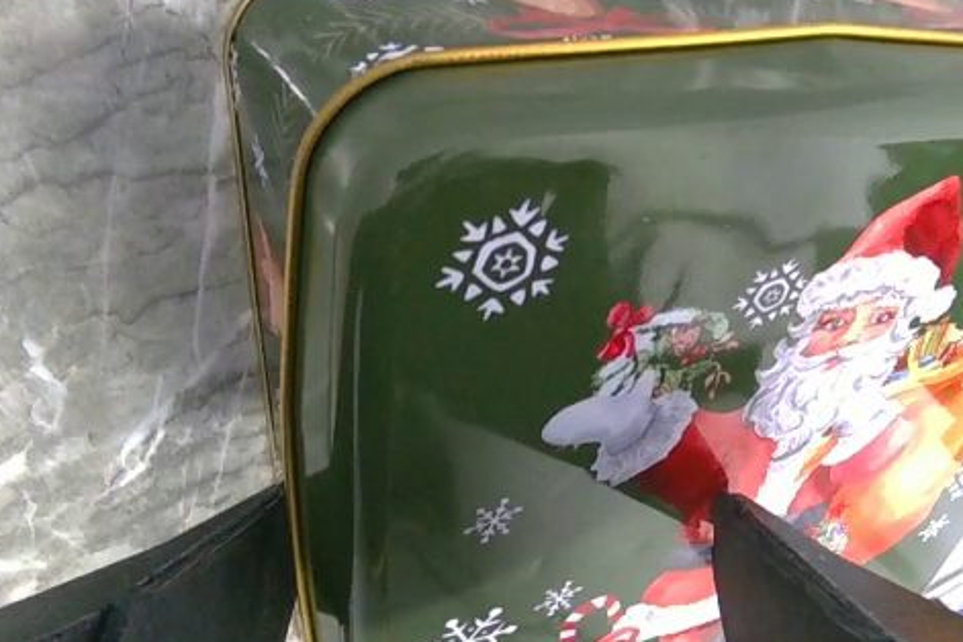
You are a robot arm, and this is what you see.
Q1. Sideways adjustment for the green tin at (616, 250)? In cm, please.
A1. 1.5 to the right

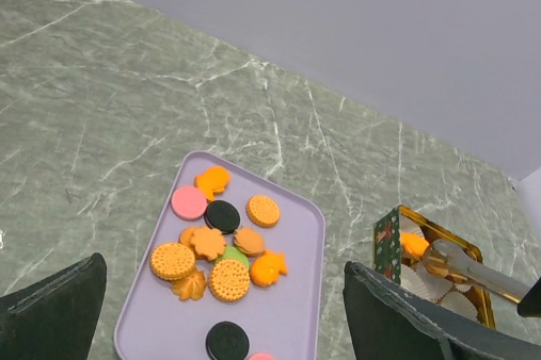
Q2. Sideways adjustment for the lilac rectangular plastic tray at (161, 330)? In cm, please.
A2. 7.4 to the left

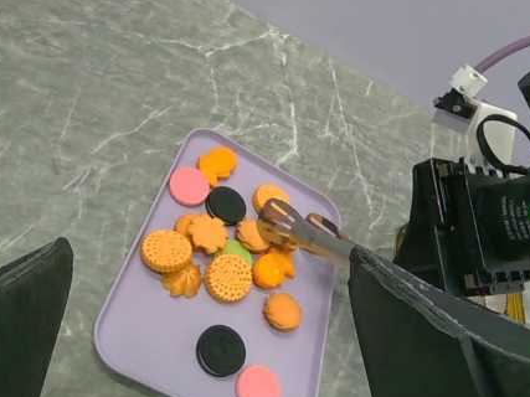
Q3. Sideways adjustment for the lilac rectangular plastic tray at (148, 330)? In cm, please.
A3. 6.6 to the left

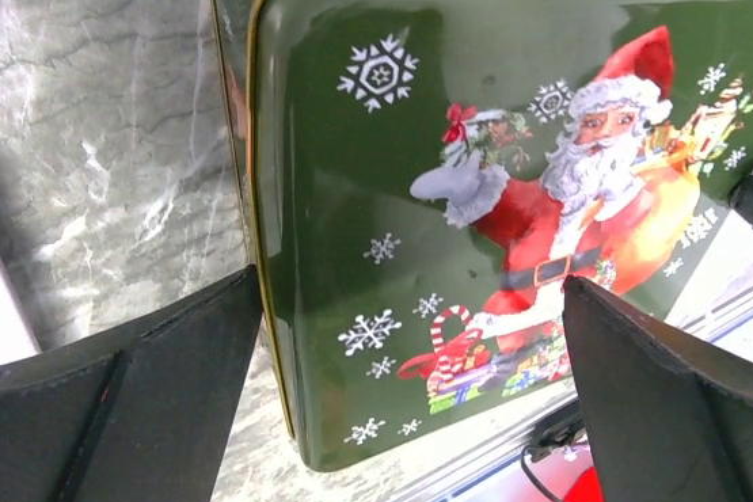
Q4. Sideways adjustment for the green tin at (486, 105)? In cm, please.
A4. 1.7 to the right

